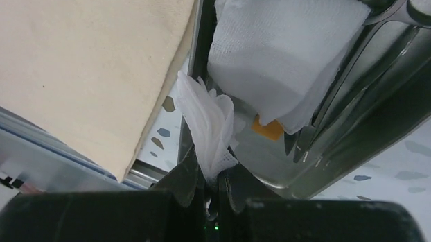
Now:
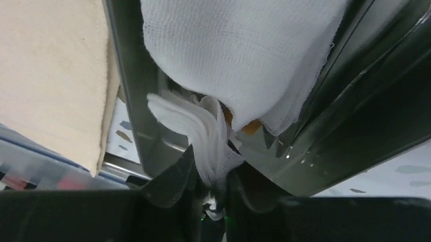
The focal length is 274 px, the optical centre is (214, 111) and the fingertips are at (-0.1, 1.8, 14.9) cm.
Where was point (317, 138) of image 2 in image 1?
[330, 144]
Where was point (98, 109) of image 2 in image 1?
[144, 116]
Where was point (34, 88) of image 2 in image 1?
[89, 95]
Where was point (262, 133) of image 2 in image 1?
[283, 139]
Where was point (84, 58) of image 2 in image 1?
[146, 71]
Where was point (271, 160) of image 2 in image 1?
[289, 165]
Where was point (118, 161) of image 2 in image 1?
[144, 169]
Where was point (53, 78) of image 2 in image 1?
[111, 87]
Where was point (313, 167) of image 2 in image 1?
[326, 168]
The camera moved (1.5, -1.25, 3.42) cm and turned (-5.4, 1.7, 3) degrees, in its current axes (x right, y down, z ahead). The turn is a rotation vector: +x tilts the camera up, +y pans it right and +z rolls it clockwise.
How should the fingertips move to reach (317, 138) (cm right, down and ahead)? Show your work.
Match in image 1: (330, 144)
Lens distortion: small
Corrected for the turn = (330, 144) rotated by (5.4, -1.7, -3) degrees = (321, 112)
Disparity in y = 112 - 138 = -26 px
Pixels from centre = 112 - 111 = 1 px
Depth = (focal length · move down - pixels from centre · move ahead) / disparity = (274 · (-1.25) - 1 · 3.42) / (-26) = (-342.5 - 3.42) / (-26) = -345.92 / (-26) = 13.3 cm
Right of the camera = (x - centre x) · depth / focal length = (317 - 214) · 13.3 / 274 = 5.0 cm
Down from the camera = (y - centre y) · depth / focal length = (138 - 111) · 13.3 / 274 = 1.3 cm
Offset = (right, down, depth) - fingertips = (5.0, 1.3, 13.3) - (-0.1, 1.8, 14.9) = (5.1, -0.5, -1.6) cm
Is that point where the fingertips would close? no
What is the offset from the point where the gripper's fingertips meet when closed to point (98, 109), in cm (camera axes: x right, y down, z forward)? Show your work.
Match in image 1: (144, 116)
Lens distortion: small
Corrected for the turn = (144, 116) rotated by (5.4, -1.7, -3) degrees = (135, 94)
Disparity in x = 135 - 98 = 37 px
Pixels from centre = 135 - 214 = -79 px
Depth = (focal length · move right - pixels from centre · move ahead) / disparity = (274 · 1.5 - (-79) · 3.42) / 37 = (411 - (-270.18)) / 37 = 681.18 / 37 = 18.4 cm
Right of the camera = (x - centre x) · depth / focal length = (98 - 214) · 18.4 / 274 = -7.8 cm
Down from the camera = (y - centre y) · depth / focal length = (109 - 111) · 18.4 / 274 = -0.1 cm
Offset = (right, down, depth) - fingertips = (-7.8, -0.1, 18.4) - (-0.1, 1.8, 14.9) = (-7.7, -1.9, 3.5) cm
Is that point where the fingertips would close? no
